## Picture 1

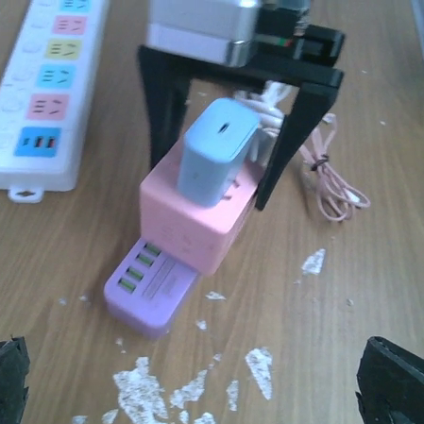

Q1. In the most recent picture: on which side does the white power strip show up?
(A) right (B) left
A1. B

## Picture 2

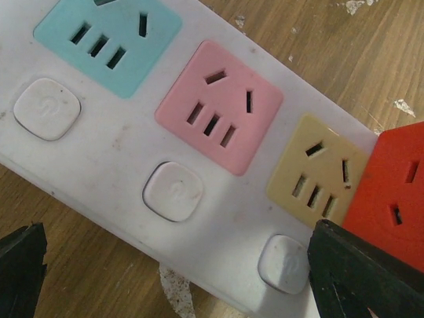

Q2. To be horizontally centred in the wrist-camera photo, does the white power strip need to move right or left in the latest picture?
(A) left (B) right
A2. B

